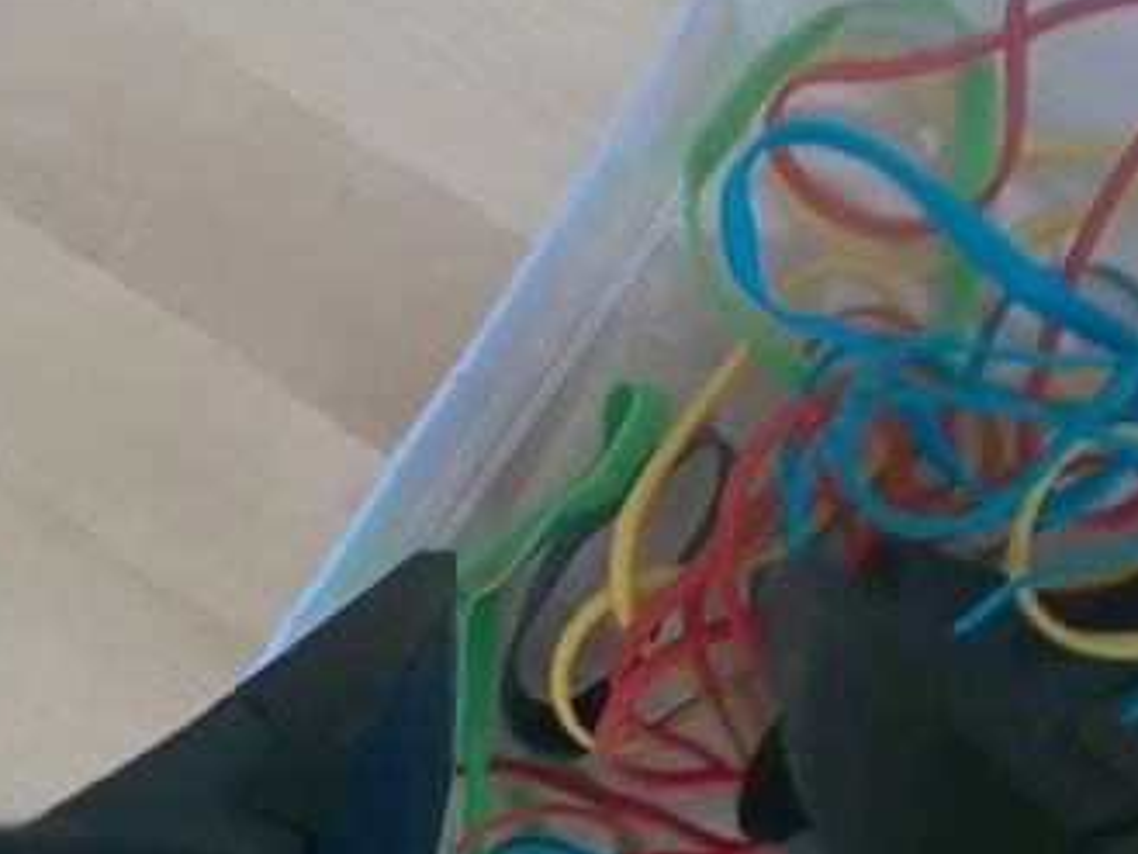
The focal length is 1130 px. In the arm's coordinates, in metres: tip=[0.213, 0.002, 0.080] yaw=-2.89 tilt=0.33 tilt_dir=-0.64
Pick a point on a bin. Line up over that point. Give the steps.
Bin: at (551, 299)
Spot straight below the gripper: (674, 507)
Error right in the picture ≈ -0.024 m
Error up in the picture ≈ 0.033 m
Picture right, in the arm's axes = (cos(yaw), sin(yaw)) = (cos(-2.89), sin(-2.89)) = (-0.969, -0.249)
Picture up, in the arm's axes = (-sin(yaw), cos(yaw)) = (0.249, -0.969)
Move = error right × picture right + error up × picture up = -0.024 × (-0.969, -0.249) + 0.033 × (0.249, -0.969) = (0.031, -0.026) m
New position = tip + move = (0.213, 0.002) + (0.031, -0.026) = (0.244, -0.024) m
Length of the move = √(0.031² + (-0.026)²) = 0.040 m
Lined up to begin with (within 0.02 m)? 0.040 ≥ 0.02, so no
